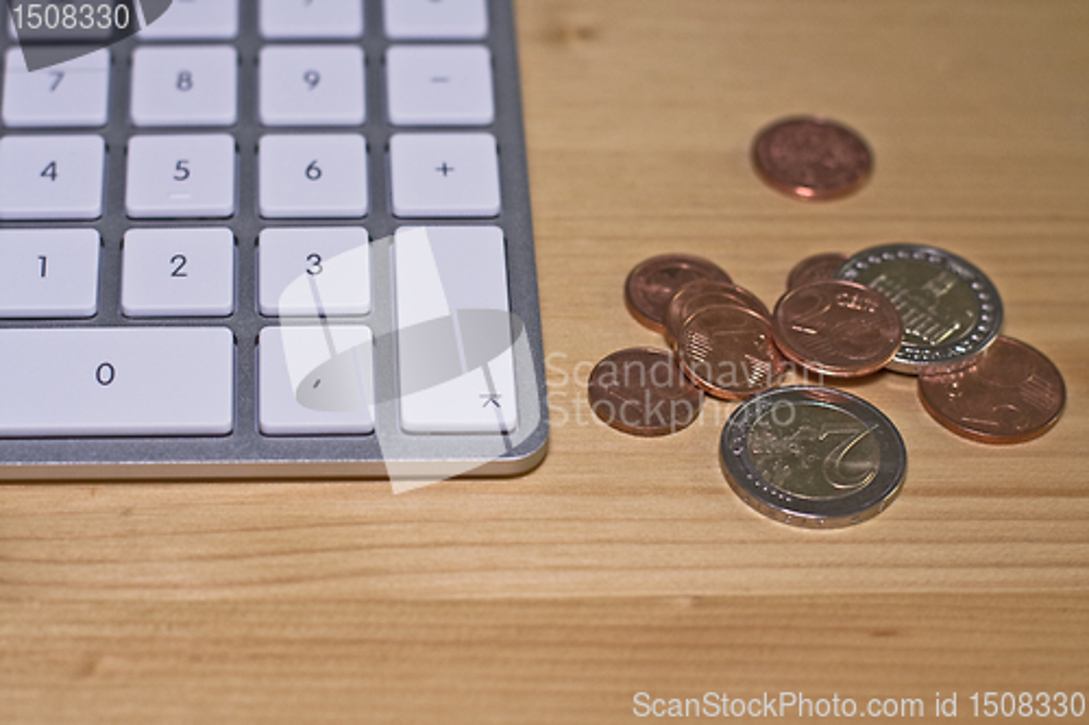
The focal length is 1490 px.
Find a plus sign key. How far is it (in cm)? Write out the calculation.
Pixel: (445, 175)
Endpoints: (390, 170), (497, 179)
Apparent size = √((497 − 390)² + (179 − 170)²) = 107 px
Actual size ≈ 1.6 cm
Depth = focal length × actual size / apparent size = 1490 × 1.6 / 107 = 22.3 cm
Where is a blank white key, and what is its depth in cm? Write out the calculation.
Pixel: (454, 332)
Endpoints: (445, 227), (460, 432)
Apparent size = √((460 − 445)² + (432 − 227)²) = 206 px
Actual size ≈ 2.8 cm
Depth = focal length × actual size / apparent size = 1490 × 2.8 / 206 = 20.3 cm
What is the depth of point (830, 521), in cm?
19.9
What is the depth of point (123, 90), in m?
0.225
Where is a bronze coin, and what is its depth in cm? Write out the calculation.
Pixel: (998, 395)
Endpoints: (920, 399), (1066, 388)
Apparent size = √((1066 − 920)² + (399 − 388)²) = 146 px
Actual size ≈ 2.1 cm
Depth = focal length × actual size / apparent size = 1490 × 2.1 / 146 = 21.4 cm
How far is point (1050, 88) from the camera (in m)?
0.252
